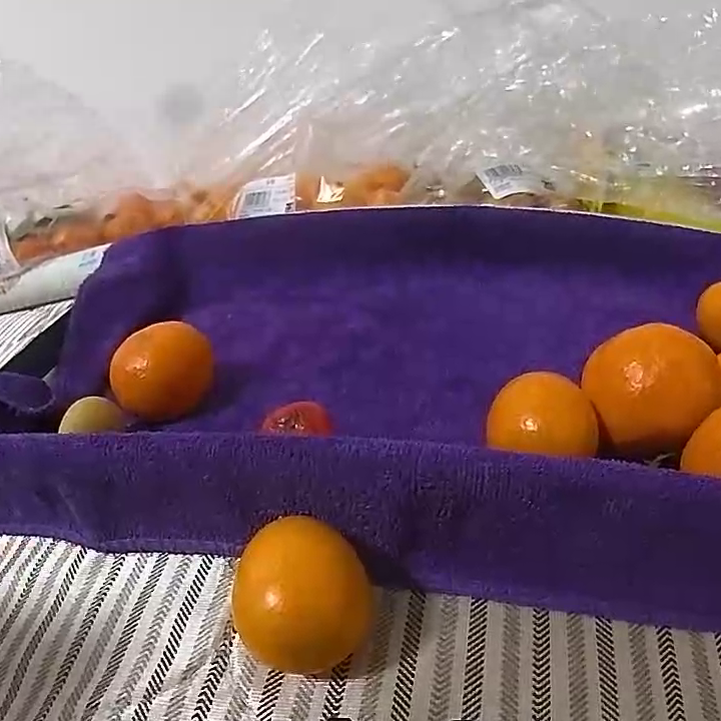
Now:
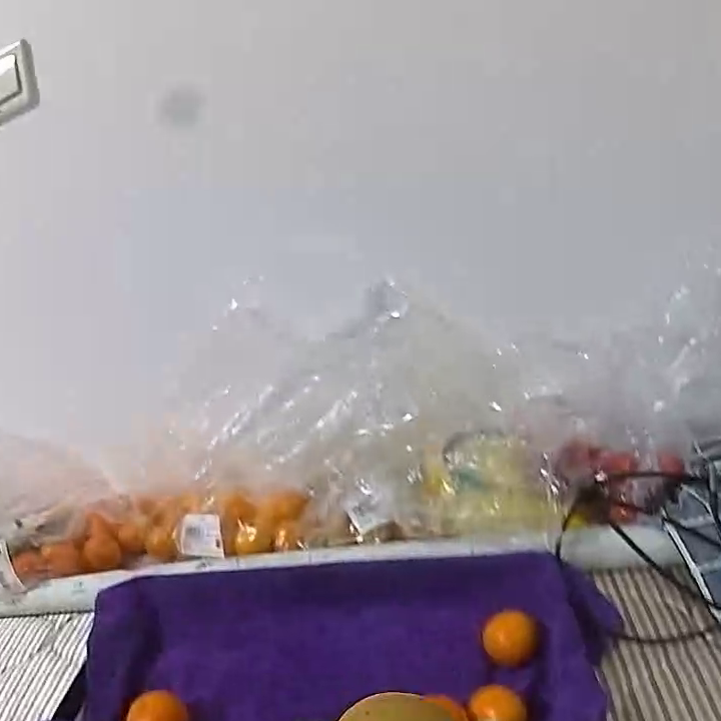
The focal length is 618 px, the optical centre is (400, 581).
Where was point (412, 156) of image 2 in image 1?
out of view
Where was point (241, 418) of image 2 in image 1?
[341, 71]
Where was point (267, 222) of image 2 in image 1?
out of view
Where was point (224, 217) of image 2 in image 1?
out of view
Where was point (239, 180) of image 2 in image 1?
out of view
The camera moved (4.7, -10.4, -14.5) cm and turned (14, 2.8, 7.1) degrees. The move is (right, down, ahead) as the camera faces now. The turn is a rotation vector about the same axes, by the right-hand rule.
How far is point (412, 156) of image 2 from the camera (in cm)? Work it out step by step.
Match in image 1: out of view, so can't triangulate
Depth by eye ≈ 43.8 cm
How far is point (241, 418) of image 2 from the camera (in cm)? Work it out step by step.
Match in image 1: (341, 71)
Lens distortion: too large to triangulate
Depth by eye ≈ 52.1 cm
